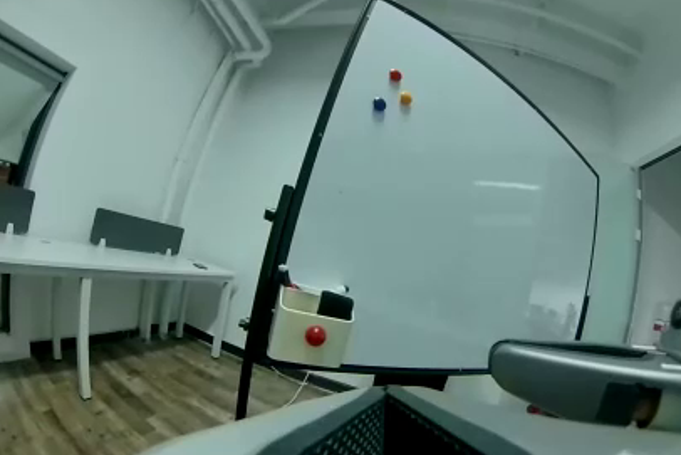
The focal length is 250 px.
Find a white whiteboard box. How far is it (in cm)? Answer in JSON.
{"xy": [306, 355], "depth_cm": 36.0}
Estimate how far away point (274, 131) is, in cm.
199.2
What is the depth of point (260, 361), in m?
0.425
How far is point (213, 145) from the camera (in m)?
2.034
